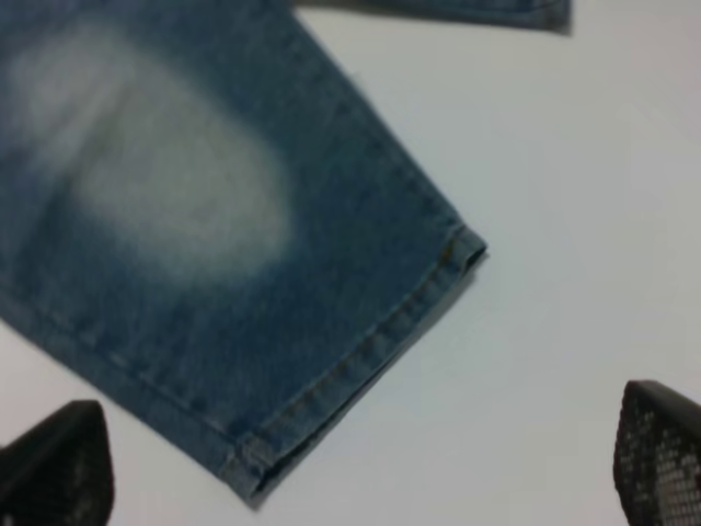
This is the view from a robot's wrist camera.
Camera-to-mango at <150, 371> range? No mango in this image
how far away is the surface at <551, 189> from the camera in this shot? Approx. 403 millimeters
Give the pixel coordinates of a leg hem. <362, 363>
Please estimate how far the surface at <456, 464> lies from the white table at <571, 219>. Approx. 161 millimeters
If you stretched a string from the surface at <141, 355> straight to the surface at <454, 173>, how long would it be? Approx. 202 millimeters
